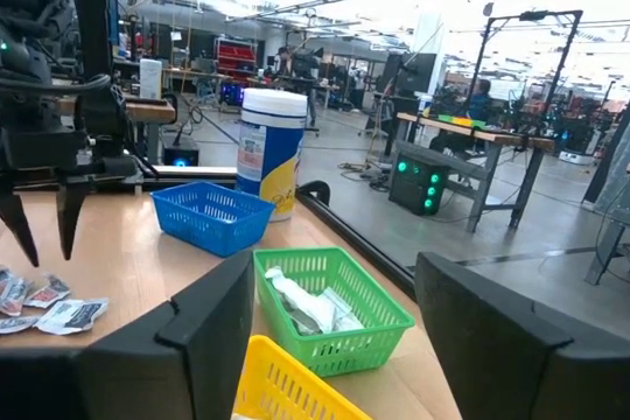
1. sideways and vertical correction to aim the gripper at the green bin at <336, 354>?
1.0 inches right and 7.2 inches down
2. As viewed from the wrist camera, by how much is the small packet at <69, 319> above or below the gripper's line?
6.6 inches down
3. Sideways, where's the small packet at <69, 319> compared to the fingertips?
9.0 inches left
4. you need to point at the yellow bin at <282, 391> - up or down in your camera picture?
down
5. For the yellow bin at <282, 391>, what's the left/right correction for the gripper?
0.8 inches left
6. How far is the blue bin at <225, 231> laterally from where the fingertips are?
4.1 inches left
